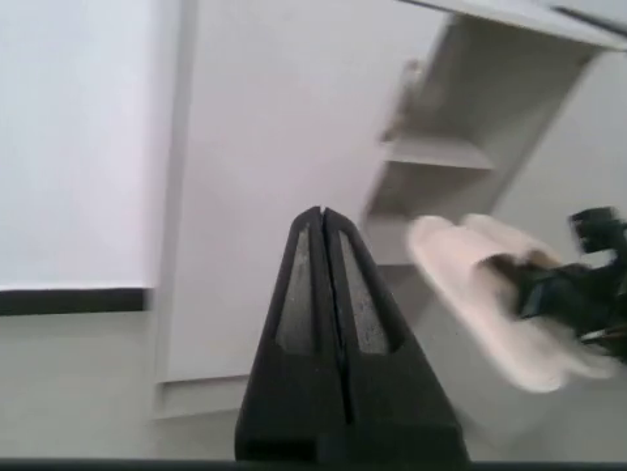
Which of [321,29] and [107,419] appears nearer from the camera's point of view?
[321,29]

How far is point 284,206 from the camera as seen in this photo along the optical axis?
15.25 inches

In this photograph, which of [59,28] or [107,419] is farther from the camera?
[107,419]

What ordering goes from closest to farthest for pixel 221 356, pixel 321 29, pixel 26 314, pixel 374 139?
pixel 321 29 < pixel 374 139 < pixel 221 356 < pixel 26 314

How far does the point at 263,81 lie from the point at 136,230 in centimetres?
37.4

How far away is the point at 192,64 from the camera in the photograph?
28.4cm

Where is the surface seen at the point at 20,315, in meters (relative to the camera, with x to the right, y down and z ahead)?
(-0.455, 0.125, 0.628)

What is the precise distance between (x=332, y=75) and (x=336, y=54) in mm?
15

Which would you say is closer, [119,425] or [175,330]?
[175,330]

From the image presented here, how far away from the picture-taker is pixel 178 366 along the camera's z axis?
1.572ft

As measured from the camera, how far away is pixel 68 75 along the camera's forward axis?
45.9 centimetres

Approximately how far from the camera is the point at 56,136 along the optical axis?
0.489m

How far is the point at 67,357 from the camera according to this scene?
68.1 cm

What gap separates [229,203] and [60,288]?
412 mm

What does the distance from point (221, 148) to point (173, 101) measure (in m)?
0.052

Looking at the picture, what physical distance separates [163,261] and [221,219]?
0.065 m

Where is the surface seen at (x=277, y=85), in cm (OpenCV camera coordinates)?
(-2.7, -11.1, 31.7)

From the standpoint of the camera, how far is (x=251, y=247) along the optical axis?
1.326 ft

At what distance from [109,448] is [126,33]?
0.589 m

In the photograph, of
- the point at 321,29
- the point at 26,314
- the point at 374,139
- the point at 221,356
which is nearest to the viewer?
the point at 321,29

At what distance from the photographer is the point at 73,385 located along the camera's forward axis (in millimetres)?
681

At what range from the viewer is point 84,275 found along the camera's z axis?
2.004 ft

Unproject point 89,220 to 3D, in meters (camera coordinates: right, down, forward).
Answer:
(-0.305, -0.021, 0.562)
